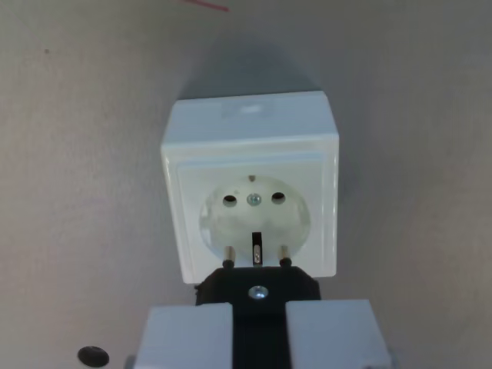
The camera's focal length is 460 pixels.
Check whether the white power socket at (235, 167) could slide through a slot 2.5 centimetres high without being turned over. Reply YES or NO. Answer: NO
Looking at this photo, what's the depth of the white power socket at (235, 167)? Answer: around 15.2 centimetres
